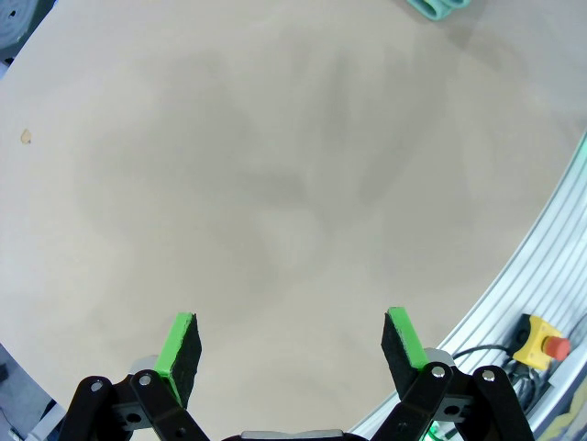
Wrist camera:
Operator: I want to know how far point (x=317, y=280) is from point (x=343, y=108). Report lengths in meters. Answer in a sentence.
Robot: The real-world distance between point (x=317, y=280) and point (x=343, y=108) is approximately 0.161m.
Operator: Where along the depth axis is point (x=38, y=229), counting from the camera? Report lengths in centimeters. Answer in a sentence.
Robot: Relative to the camera, point (x=38, y=229) sits at a depth of 29.1cm.
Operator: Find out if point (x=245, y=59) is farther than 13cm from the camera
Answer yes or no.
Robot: Yes.
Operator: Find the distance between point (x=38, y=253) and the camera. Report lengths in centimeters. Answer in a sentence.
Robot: The estimated depth of point (x=38, y=253) from the camera is 29.3cm.
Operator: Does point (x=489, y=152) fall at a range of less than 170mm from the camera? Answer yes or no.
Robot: No.
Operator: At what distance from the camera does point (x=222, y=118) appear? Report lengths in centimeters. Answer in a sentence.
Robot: Seen from the camera, point (x=222, y=118) lies at a depth of 28.7cm.
